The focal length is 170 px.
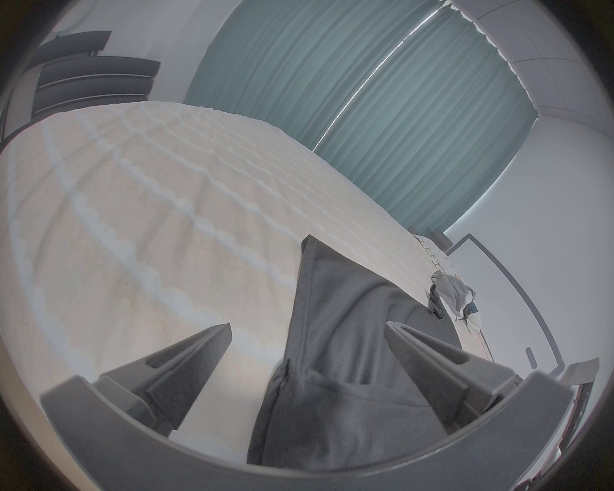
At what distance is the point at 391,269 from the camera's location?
40.1cm

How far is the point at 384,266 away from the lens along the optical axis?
377 millimetres

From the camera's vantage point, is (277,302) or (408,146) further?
(408,146)

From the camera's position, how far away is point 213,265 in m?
0.132

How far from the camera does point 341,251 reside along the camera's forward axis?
0.291 metres

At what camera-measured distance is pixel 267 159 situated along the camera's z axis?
399mm

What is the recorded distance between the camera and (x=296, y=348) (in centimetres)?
11.5

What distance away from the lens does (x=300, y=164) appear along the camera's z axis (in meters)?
0.562

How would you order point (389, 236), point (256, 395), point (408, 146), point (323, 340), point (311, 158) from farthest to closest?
point (408, 146) → point (311, 158) → point (389, 236) → point (323, 340) → point (256, 395)

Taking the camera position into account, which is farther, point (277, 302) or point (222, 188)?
point (222, 188)

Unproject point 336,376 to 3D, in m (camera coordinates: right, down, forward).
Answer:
(0.024, 0.106, 0.112)

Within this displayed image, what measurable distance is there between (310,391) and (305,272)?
11.7cm

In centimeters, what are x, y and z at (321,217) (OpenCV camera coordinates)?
(3.1, -5.9, 34.0)

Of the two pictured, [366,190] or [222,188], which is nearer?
[222,188]

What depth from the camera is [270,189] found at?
0.288 metres

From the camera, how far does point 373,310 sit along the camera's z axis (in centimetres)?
21.0

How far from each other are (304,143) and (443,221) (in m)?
1.764

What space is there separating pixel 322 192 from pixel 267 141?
325 millimetres

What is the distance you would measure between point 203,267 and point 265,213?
12.7cm

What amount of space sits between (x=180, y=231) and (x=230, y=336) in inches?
4.11

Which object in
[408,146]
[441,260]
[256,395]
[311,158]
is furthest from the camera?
[408,146]

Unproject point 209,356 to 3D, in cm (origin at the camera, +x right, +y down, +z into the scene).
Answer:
(-4.8, 5.5, 6.6)

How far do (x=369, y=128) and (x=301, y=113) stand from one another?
2.114ft
